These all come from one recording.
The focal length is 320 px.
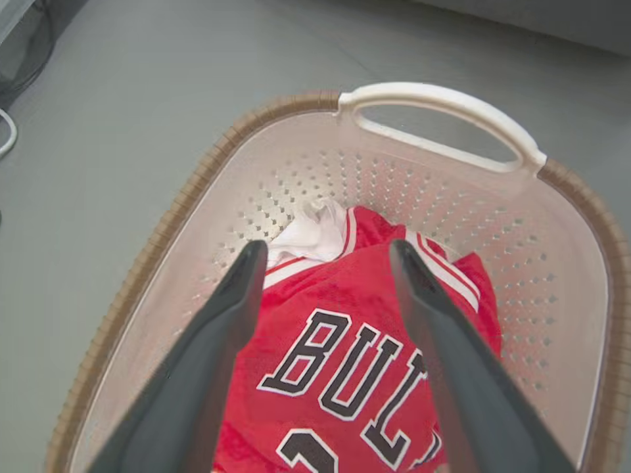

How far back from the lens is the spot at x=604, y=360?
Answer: 133mm.
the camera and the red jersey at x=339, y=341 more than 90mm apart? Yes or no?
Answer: Yes.
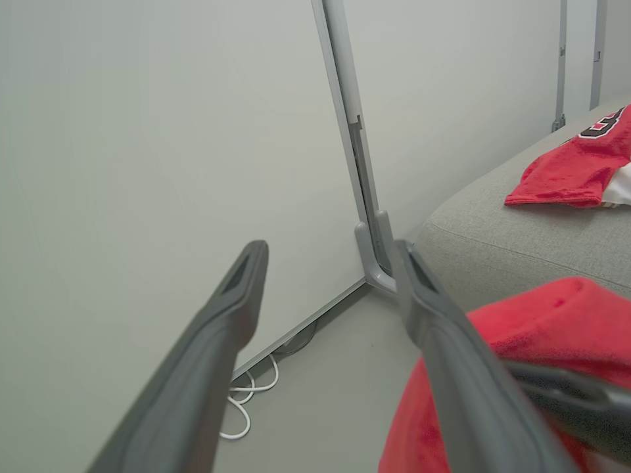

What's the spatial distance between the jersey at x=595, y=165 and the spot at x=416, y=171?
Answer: 526mm.
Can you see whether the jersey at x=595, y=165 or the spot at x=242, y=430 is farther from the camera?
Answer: The spot at x=242, y=430.
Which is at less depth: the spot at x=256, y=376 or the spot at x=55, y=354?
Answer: The spot at x=55, y=354.
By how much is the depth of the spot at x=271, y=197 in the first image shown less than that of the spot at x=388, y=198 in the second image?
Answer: 630mm.
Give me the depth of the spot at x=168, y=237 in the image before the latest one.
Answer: 183mm.
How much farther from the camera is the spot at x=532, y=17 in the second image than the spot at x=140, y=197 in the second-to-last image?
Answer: 639mm.
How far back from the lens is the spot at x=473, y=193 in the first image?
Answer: 198mm.
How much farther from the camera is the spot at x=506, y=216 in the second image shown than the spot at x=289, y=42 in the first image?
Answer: 77mm.
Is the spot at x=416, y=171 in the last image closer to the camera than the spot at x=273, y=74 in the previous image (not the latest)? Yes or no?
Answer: No.
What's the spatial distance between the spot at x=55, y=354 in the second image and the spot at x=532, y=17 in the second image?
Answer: 1595mm.
